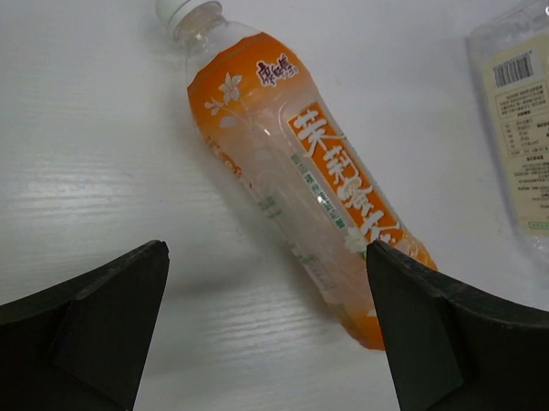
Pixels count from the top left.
1. Need depth of the spot at (260, 408) from the camera.
21.1 cm.
2. Work out how far the spot at (337, 354) is from the spot at (93, 247).
16.1 cm.
3. Guess how far the spot at (411, 19) is from the lens.
26.2 cm.
4. What depth does the camera see the spot at (46, 6) at?
18.7 cm.
5. How far off is the spot at (304, 344) from the spot at (46, 6)?
23.7 cm.
6. how far away is the spot at (337, 354) from the camera in this shot
22.9 cm.
